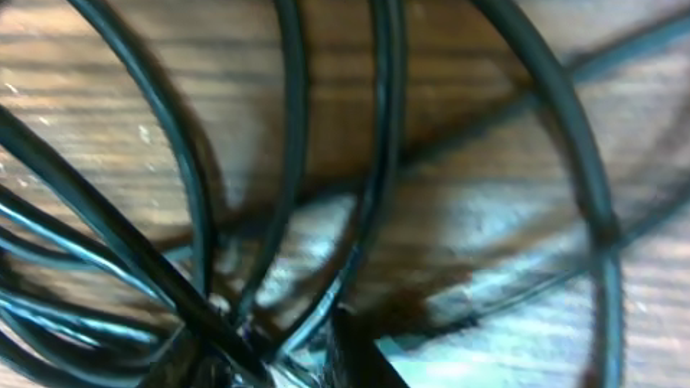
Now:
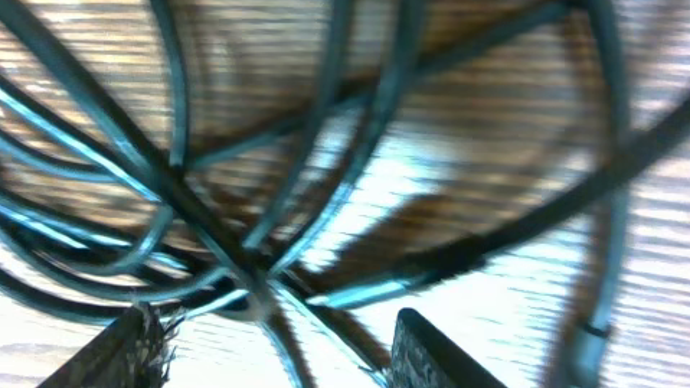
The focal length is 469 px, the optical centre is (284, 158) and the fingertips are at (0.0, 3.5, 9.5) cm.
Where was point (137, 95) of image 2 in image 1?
[123, 191]
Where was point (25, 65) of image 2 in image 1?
[10, 165]
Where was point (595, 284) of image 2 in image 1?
[599, 362]
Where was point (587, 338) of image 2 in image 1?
out of view
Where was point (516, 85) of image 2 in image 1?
[498, 174]
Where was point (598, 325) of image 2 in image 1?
out of view
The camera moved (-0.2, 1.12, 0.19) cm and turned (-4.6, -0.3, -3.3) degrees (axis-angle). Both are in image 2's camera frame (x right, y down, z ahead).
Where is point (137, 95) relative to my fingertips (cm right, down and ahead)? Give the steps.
Same point in image 1: (123, 191)
Lens distortion: small
Corrected for the turn = (123, 191) rotated by (4.6, 0.3, 3.3) degrees = (125, 144)
Parallax in y = 144 - 95 = 49 px
Pixels from centre = 144 - 158 = -14 px
Depth = (focal length × move down - pixels from centre × move ahead) / parallax = (469 × 1.12 - (-14) × 0.19) / 49 = (525.28 - (-2.66)) / 49 = 527.94 / 49 = 10.8 cm
Right of the camera = (x - centre x) × depth / focal length = (137 - 284) × 10.8 / 469 = -3.4 cm
Down from the camera = (y - centre y) × depth / focal length = (95 - 158) × 10.8 / 469 = -1.5 cm
Offset = (right, down, depth) - fingertips = (-3.4, -1.5, 10.8) - (0.0, 3.5, 9.5) = (-3.4, -5.0, 1.3) cm
Between the fingers? no
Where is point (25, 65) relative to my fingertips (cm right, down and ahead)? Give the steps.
Same point in image 1: (10, 165)
Lens distortion: small
Corrected for the turn = (10, 165) rotated by (4.6, 0.3, 3.3) degrees = (14, 112)
Parallax in y = 112 - 65 = 47 px
Pixels from centre = 112 - 158 = -46 px
Depth = (focal length × move down - pixels from centre × move ahead) / parallax = (469 × 1.12 - (-46) × 0.19) / 47 = (525.28 - (-8.74)) / 47 = 534.02 / 47 = 11.4 cm
Right of the camera = (x - centre x) × depth / focal length = (25 - 284) × 11.4 / 469 = -6.3 cm
Down from the camera = (y - centre y) × depth / focal length = (65 - 158) × 11.4 / 469 = -2.3 cm
Offset = (right, down, depth) - fingertips = (-6.3, -2.3, 11.4) - (0.0, 3.5, 9.5) = (-6.3, -5.8, 1.9) cm
Between the fingers? no
